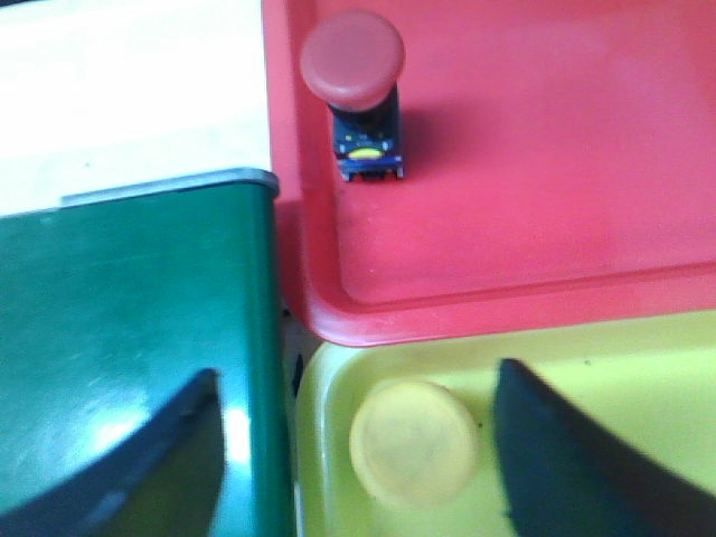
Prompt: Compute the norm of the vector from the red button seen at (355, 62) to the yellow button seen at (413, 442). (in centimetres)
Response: Somewhere around 13.3 cm.

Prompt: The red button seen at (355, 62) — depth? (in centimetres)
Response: Maybe 20.3 cm.

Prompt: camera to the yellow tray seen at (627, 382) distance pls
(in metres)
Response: Maybe 0.233 m.

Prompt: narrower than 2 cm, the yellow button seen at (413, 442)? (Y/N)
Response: N

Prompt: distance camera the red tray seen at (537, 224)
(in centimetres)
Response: It's 25.6 cm away.

